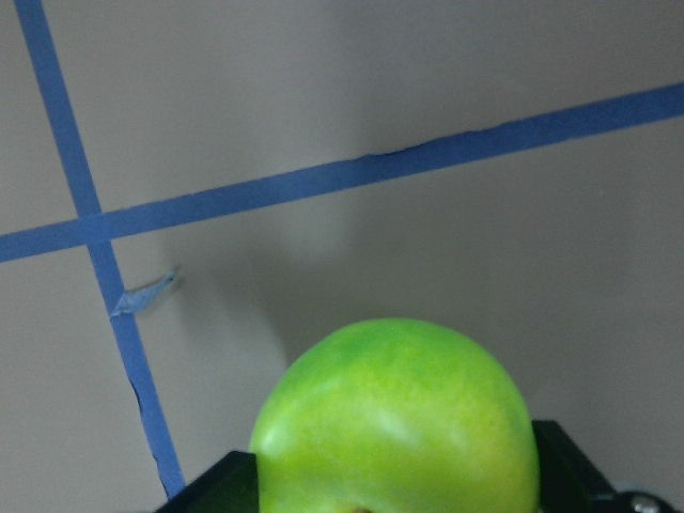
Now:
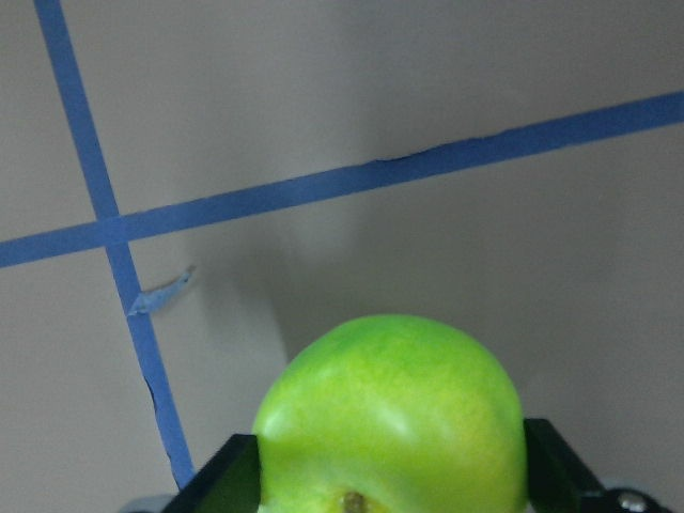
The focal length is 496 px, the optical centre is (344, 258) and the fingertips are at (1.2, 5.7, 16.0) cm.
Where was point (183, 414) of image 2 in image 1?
[169, 416]
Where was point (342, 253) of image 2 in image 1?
[335, 252]
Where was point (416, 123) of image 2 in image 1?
[410, 115]
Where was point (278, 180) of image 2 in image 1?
[267, 175]
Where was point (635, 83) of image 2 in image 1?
[637, 73]
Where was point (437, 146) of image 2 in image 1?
[433, 140]
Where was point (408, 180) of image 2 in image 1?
[403, 175]
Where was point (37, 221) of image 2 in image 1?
[15, 219]
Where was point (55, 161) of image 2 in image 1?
[32, 155]
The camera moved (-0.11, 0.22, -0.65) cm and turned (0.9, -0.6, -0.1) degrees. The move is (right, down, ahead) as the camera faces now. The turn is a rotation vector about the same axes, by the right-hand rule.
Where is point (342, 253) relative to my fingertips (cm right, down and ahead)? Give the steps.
Same point in image 1: (335, 252)
Lens distortion: small
Without the rotation = (335, 252) rotated by (-0.9, 0.6, 0.1) degrees = (340, 260)
Parallax in y = 260 - 253 = 7 px, too small to triangulate
Depth by eye ≈ 17.6 cm
Right of the camera = (x - centre x) * depth / focal length = (342 - 344) * 17.6 / 496 = -0.1 cm
Down from the camera = (y - centre y) * depth / focal length = (253 - 258) * 17.6 / 496 = -0.2 cm
Offset = (right, down, depth) - fingertips = (-0.1, -0.2, 17.6) - (1.2, 5.7, 16.0) = (-1.3, -5.9, 1.6) cm
Would closing now pinch that exact spot? no
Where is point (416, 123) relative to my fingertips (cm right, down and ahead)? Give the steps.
Same point in image 1: (410, 115)
Lens distortion: small
Without the rotation = (410, 115) rotated by (-0.9, 0.6, 0.1) degrees = (415, 123)
Parallax in x = 415 - 416 = -1 px, too small to triangulate
Depth by eye ≈ 16.5 cm
Right of the camera = (x - centre x) * depth / focal length = (416 - 344) * 16.5 / 496 = 2.4 cm
Down from the camera = (y - centre y) * depth / focal length = (123 - 258) * 16.5 / 496 = -4.5 cm
Offset = (right, down, depth) - fingertips = (2.4, -4.5, 16.5) - (1.2, 5.7, 16.0) = (1.2, -10.2, 0.5) cm
Would closing now pinch that exact spot? no
